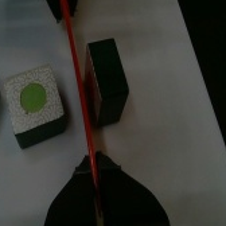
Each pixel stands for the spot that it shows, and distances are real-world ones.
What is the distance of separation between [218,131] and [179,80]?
0.043 metres

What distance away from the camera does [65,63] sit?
0.561ft

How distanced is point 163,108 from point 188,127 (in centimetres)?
2.3

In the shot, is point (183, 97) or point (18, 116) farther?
point (183, 97)

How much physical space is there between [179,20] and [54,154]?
0.147 m

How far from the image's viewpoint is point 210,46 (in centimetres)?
19.7

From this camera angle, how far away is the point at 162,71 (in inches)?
7.24

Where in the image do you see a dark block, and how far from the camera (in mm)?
(108, 82), 131 mm

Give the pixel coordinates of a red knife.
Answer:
(81,84)

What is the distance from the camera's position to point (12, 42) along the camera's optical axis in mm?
171

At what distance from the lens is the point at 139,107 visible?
16.9cm

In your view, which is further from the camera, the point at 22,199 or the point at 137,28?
the point at 137,28

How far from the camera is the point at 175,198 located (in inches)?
5.88

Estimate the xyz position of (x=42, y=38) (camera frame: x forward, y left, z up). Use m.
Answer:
(0.176, 0.060, 0.048)

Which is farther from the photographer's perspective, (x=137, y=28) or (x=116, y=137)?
(x=137, y=28)

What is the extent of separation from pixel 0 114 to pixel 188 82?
15.3 cm

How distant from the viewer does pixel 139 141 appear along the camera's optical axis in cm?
15.9

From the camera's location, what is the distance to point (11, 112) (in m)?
0.130

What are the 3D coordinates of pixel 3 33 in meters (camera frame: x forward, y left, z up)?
(0.172, 0.094, 0.051)
